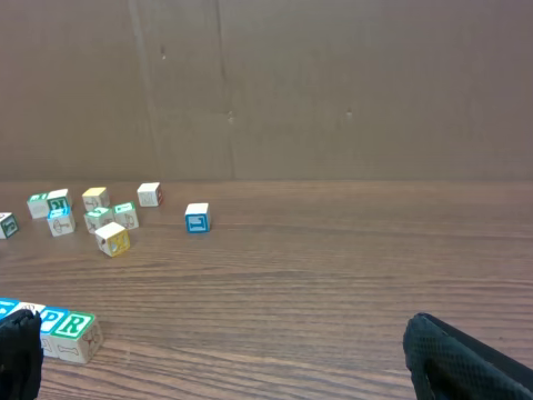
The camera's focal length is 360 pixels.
Operator: When painting this scene from back to front, would the wooden cube @ x=111, y=235 be painted before the green-faced cube @ x=77, y=337?
Robot: Yes
Operator: If they were exactly equal in size, which would fill more of the frame: the blue-faced cube @ x=198, y=209 or the green-faced cube @ x=77, y=337?
Robot: The green-faced cube
Operator: To reach the green-faced cube @ x=77, y=337 starting at the blue-faced cube @ x=198, y=209, which would be the wrong way to move in the image, right or left?
Robot: Right
Operator: Picture this frame reflected across its horizontal center line. On which side of the green-faced cube @ x=77, y=337, left or right, does the blue-faced cube @ x=198, y=209 land?
Robot: Right
Operator: If the photo were read like a map with north at the top, which of the green-faced cube @ x=77, y=337 or the wooden cube @ x=111, y=235 would be further south?
Robot: The green-faced cube
